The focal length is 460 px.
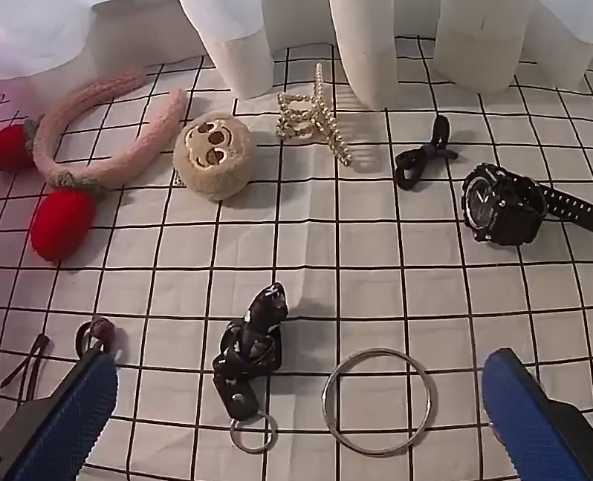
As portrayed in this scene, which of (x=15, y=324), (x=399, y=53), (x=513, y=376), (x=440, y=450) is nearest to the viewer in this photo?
(x=513, y=376)

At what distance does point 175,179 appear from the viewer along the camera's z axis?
15.22 inches

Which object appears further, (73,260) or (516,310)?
(73,260)

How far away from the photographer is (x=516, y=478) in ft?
0.818

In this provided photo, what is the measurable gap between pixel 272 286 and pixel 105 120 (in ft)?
0.888

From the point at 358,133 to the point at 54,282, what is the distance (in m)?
0.293

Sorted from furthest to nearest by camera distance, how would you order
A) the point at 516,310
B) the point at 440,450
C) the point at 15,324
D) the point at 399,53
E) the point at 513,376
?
the point at 399,53 → the point at 15,324 → the point at 516,310 → the point at 440,450 → the point at 513,376

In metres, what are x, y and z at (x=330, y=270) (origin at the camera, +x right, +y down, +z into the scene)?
(0.025, 0.022, 0.333)

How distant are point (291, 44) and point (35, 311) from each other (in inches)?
14.35

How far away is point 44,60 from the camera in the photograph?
0.384 m

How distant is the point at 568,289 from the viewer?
1.004 ft

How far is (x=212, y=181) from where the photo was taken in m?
0.341

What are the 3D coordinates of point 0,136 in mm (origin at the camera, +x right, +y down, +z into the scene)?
(-309, -108, 396)

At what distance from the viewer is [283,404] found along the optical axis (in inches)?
11.42

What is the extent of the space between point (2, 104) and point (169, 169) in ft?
0.989

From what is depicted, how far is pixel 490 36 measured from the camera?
0.342 meters

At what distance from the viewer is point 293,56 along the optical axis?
1.481 ft

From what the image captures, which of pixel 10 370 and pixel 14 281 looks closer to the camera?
pixel 10 370

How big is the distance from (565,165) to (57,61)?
497 mm

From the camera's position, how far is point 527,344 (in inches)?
11.49

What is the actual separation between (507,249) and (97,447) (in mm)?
339

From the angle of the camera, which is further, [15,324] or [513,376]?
[15,324]

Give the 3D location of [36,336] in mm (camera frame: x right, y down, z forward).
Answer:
(-214, 79, 327)
